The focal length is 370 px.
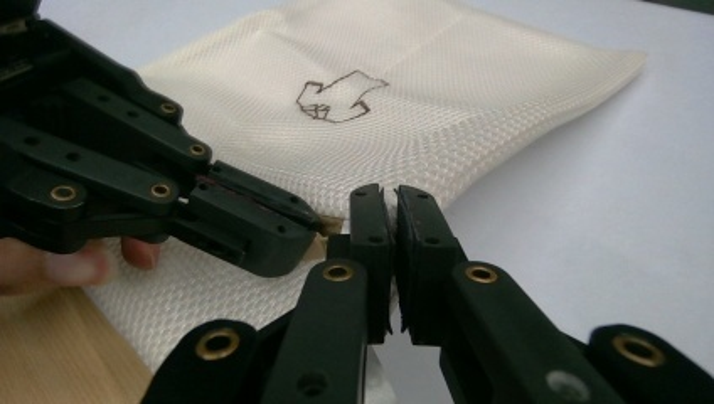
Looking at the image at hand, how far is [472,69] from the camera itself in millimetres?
283

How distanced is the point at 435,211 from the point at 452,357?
0.114 feet

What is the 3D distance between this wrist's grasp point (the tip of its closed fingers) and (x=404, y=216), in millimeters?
21

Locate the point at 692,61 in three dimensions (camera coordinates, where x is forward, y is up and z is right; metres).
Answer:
(0.285, 0.111, 0.264)

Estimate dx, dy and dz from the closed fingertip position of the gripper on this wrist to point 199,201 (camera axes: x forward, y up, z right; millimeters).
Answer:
(21, 9, -66)

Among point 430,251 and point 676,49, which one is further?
point 676,49

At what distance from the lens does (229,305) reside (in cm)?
14.9

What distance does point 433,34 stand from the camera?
1.028ft

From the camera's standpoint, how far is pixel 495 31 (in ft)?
1.030

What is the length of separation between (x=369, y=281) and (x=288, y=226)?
51 mm

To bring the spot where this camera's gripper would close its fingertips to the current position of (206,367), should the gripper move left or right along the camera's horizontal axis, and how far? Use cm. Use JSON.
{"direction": "left", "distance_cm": 3.1}

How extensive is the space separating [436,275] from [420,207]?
0.071ft

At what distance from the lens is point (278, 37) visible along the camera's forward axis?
1.044 ft

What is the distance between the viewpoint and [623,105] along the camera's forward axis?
0.830ft

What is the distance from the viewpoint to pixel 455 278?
7.1 centimetres

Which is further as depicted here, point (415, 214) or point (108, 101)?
point (108, 101)

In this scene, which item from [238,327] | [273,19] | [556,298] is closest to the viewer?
[238,327]

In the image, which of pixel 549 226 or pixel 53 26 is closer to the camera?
pixel 53 26

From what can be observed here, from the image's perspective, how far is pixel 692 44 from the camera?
0.985 ft

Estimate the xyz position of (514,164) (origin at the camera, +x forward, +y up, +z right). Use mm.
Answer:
(220, 23, 96)

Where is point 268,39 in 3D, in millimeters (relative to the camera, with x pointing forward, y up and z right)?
(315, 142, -75)

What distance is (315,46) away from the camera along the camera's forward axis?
0.308 m

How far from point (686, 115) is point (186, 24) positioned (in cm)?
40.8

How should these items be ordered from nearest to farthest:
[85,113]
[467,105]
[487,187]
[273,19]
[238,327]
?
[238,327] → [85,113] → [487,187] → [467,105] → [273,19]

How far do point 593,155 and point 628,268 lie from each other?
0.258 ft

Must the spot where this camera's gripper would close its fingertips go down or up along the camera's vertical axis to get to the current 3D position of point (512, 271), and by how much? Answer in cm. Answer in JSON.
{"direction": "down", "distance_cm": 2.5}

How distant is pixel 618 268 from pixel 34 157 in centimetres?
24.3
